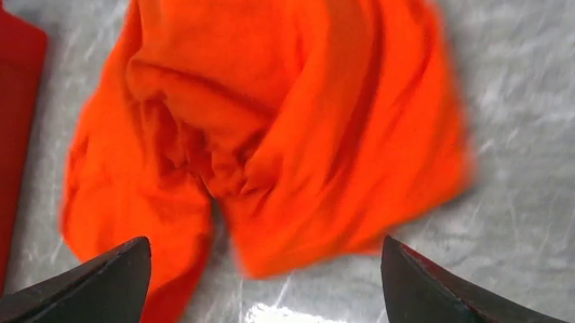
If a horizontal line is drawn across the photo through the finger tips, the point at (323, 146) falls above it.
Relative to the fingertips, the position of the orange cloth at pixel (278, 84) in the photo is higher.
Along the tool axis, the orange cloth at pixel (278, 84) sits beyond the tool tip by 176mm.
